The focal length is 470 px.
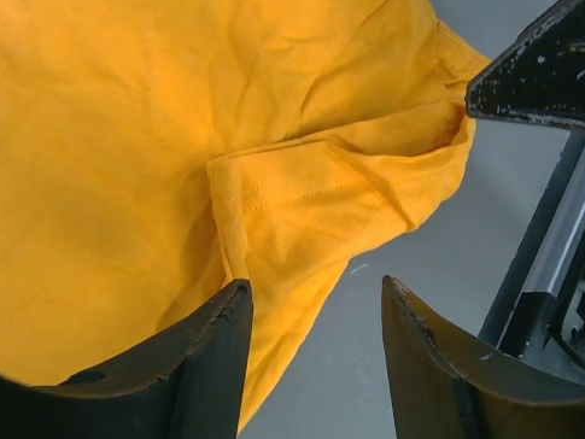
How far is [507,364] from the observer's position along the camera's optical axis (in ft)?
0.26

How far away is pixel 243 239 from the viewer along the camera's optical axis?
0.580ft

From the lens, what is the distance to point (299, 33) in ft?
0.65

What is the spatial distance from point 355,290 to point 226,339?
128mm

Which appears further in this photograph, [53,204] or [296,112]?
[296,112]

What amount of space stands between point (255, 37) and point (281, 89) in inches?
0.89

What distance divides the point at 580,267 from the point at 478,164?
0.11 metres

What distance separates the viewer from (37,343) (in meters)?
0.15

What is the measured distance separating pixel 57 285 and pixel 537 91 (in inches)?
6.45

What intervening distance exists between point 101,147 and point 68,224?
0.03 meters

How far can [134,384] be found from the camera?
2.75 inches

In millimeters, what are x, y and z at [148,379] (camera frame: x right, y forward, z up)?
(-22, 72, -24)

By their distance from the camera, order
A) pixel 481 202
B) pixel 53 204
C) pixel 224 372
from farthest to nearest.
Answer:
pixel 481 202 → pixel 53 204 → pixel 224 372

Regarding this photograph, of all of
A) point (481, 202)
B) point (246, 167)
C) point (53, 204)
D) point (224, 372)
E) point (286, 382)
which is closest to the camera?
point (224, 372)

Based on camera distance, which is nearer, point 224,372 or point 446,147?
point 224,372

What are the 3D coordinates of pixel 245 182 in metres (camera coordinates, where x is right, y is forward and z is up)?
(-0.018, 0.180, 0.014)

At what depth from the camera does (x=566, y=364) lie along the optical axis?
30.0cm

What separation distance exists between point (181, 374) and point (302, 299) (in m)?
0.12

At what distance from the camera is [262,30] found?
191mm

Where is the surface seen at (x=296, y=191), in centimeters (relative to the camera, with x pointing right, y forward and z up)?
(0.2, 19.2, 1.1)

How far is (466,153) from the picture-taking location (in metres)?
0.22

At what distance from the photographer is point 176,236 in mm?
173

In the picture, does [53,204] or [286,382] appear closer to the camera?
[53,204]
